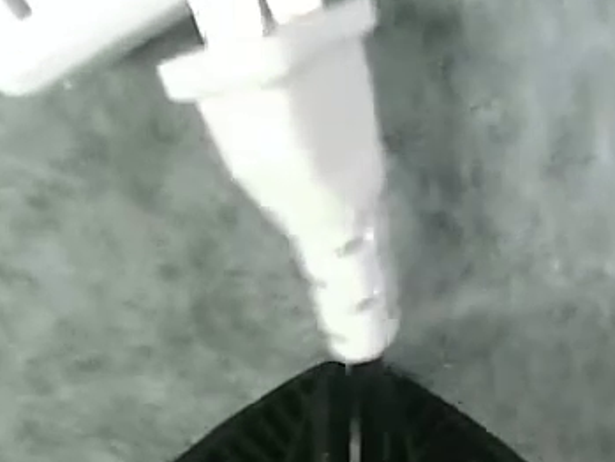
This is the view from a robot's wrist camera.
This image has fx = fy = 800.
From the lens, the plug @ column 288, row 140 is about 0.08 m away.
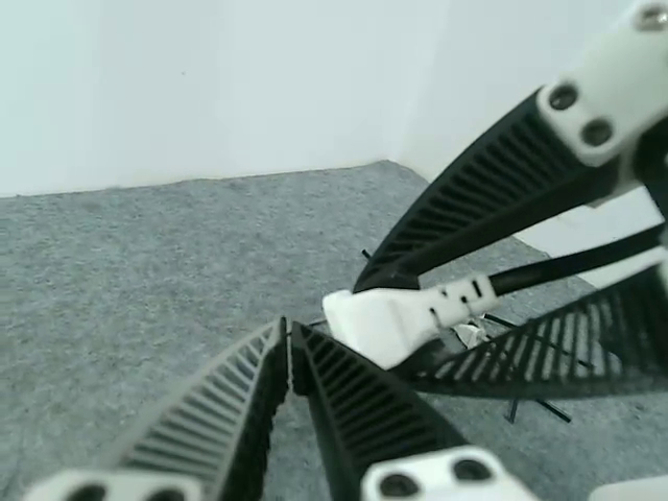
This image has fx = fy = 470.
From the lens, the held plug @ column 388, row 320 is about 0.13 m away.
